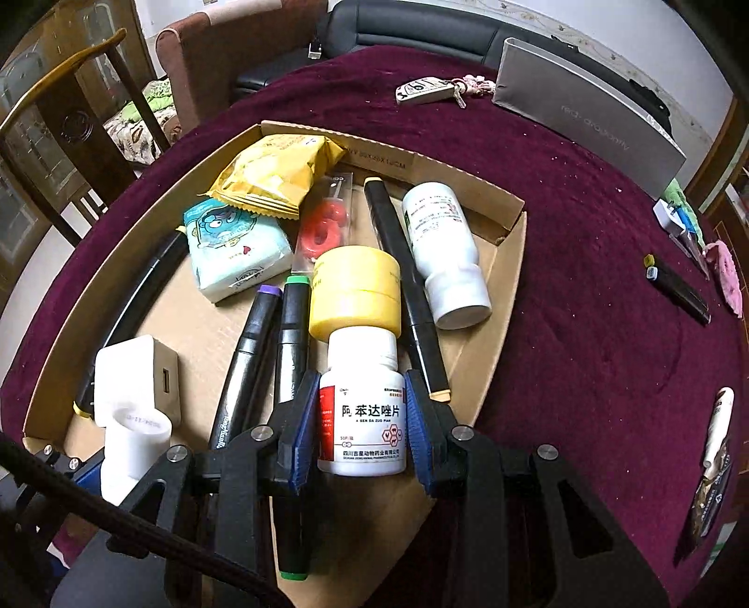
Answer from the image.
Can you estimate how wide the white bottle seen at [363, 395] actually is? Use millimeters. Just about 30 millimeters.
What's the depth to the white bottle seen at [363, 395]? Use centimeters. About 9.5 centimeters.
